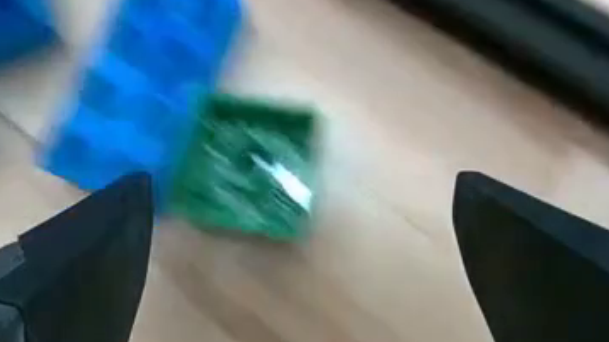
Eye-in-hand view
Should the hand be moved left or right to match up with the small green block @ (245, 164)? left
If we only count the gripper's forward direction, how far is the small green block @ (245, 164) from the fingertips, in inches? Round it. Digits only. 1
